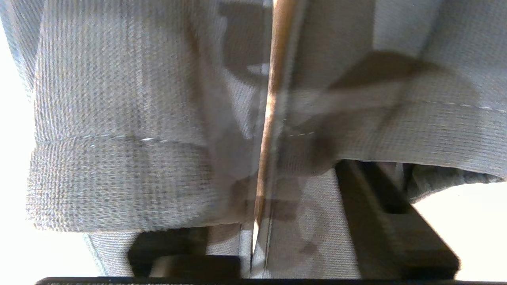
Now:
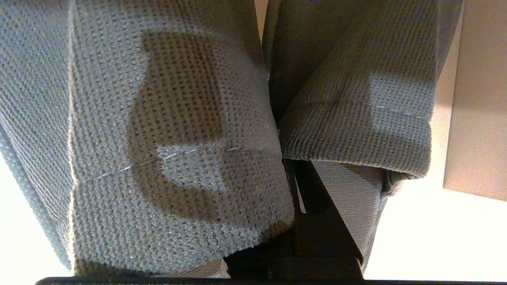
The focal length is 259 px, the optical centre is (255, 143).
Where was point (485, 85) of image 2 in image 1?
out of view
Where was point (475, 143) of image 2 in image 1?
out of view
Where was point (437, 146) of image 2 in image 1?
out of view
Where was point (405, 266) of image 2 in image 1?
out of view
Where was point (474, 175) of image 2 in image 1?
out of view
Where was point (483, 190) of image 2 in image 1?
out of view
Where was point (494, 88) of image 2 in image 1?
out of view
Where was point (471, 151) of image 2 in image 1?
out of view
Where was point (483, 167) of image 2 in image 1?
out of view
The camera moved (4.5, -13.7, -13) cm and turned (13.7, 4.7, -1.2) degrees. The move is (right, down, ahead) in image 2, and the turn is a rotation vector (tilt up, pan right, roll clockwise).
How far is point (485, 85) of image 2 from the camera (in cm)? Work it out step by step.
In image 1: out of view, so can't triangulate
Estimated depth ≈ 21.1 cm
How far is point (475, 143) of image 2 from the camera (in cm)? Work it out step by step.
In image 1: out of view, so can't triangulate
Estimated depth ≈ 21.4 cm
